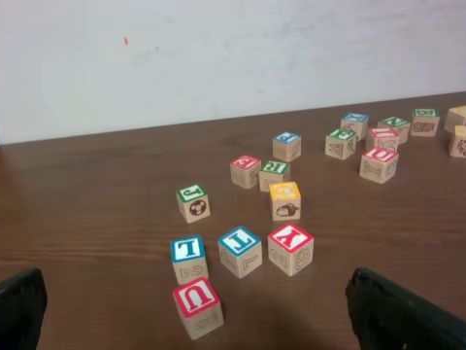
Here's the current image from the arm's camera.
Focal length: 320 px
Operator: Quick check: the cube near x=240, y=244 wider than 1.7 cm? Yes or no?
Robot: yes
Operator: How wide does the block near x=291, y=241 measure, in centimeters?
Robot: 4.3
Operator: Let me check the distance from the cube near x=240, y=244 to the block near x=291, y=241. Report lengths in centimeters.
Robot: 4.6
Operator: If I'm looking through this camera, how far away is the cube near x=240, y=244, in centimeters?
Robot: 28.8
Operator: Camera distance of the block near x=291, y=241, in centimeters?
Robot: 28.0
